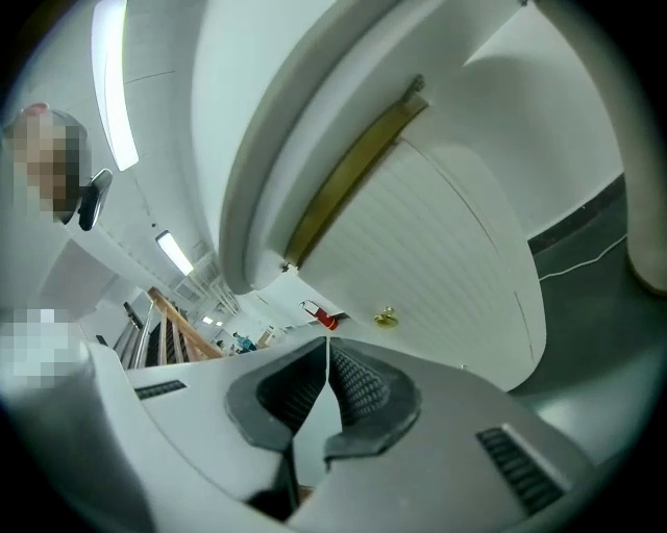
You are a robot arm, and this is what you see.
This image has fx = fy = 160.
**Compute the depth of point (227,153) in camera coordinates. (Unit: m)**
0.832 m

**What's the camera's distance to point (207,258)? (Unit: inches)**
110.0 in

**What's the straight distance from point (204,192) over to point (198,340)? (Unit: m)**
1.990 m

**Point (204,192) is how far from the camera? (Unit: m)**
1.343 m

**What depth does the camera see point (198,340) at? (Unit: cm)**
169.3 cm

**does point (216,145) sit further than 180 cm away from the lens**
no

